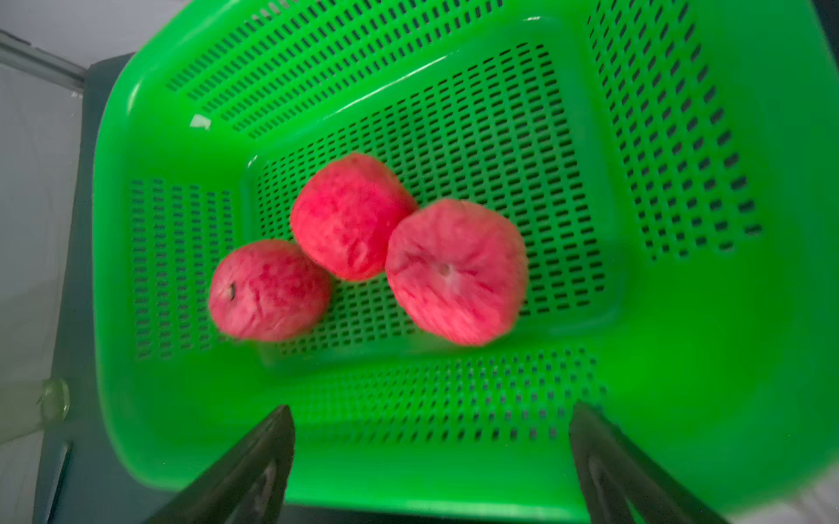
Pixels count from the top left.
**To come at the wrinkled red apple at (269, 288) from its side facing the gripper, should you approach it from its left or right, in the camera's view?**
Right.

**Is the wrinkled red apple closer to the image's left edge than to its right edge?**
Yes.

